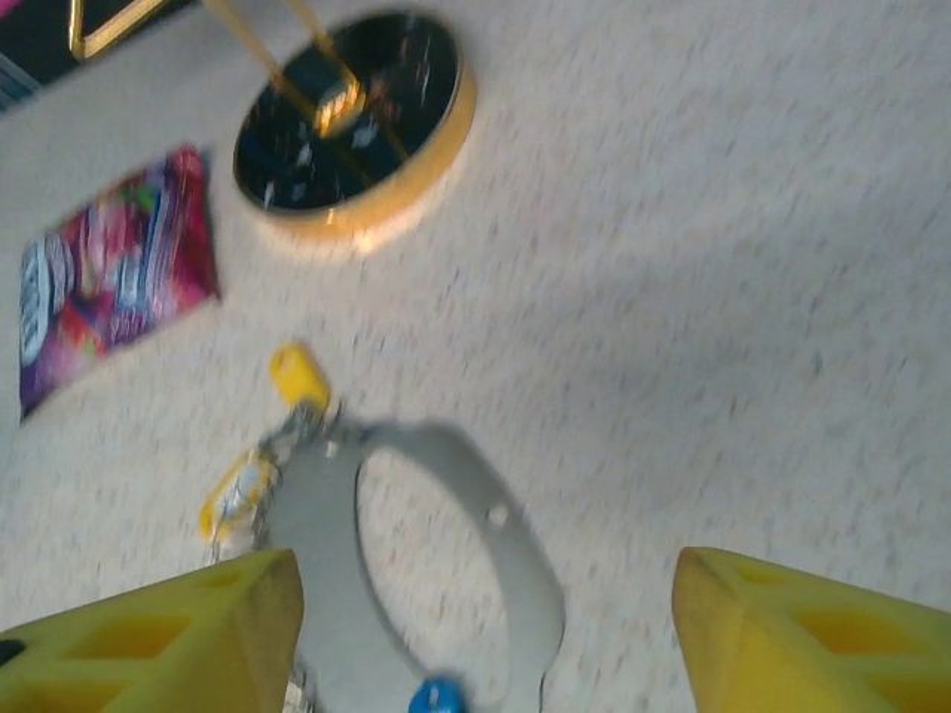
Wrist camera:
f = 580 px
Question: Would the fingertips overshoot the level of the yellow-tagged key seen at <299, 379> were the gripper moved 10 cm forward along its axis? (Y/N)
Answer: N

Question: Which sideways direction is toward the small blue key seen at <440, 691> for the gripper, left or right?
Answer: Left

Question: Picture-wise, does getting the yellow-tagged key seen at <299, 379> to the small blue key seen at <440, 691> require moving it down or up?
Answer: Down

Question: Name the horizontal direction in the image that the yellow-tagged key seen at <299, 379> should be moved to align with the gripper.
Answer: Right

